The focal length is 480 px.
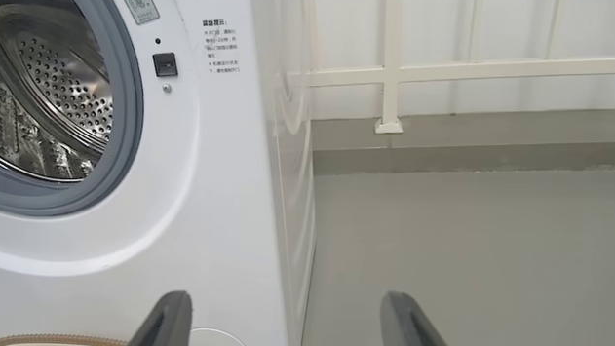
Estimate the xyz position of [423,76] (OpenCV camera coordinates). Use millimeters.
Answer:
(278, -231, 1237)

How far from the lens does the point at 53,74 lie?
0.826 meters

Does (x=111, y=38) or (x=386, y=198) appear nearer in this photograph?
(x=111, y=38)

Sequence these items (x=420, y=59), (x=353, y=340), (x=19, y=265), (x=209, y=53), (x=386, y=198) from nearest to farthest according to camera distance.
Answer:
(x=209, y=53)
(x=19, y=265)
(x=353, y=340)
(x=386, y=198)
(x=420, y=59)

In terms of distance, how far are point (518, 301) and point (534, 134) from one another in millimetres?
593

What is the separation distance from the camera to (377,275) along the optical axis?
86.7cm

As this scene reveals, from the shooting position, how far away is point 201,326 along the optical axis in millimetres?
572

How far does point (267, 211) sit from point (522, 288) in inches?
20.78

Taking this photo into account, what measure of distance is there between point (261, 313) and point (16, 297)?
32.5 centimetres

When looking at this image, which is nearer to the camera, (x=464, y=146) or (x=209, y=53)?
(x=209, y=53)

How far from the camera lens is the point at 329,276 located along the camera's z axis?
0.873m

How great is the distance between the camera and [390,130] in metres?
1.287

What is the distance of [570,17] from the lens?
3.949ft

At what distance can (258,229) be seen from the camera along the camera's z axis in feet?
1.662

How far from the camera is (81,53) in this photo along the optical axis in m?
0.801

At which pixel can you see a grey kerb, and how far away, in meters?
(601, 141), 1.179 meters

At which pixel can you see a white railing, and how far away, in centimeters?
(582, 64), 119.4 centimeters

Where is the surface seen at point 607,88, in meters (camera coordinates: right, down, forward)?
(0.786, -0.220, 1.353)

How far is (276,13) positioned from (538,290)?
0.615 meters
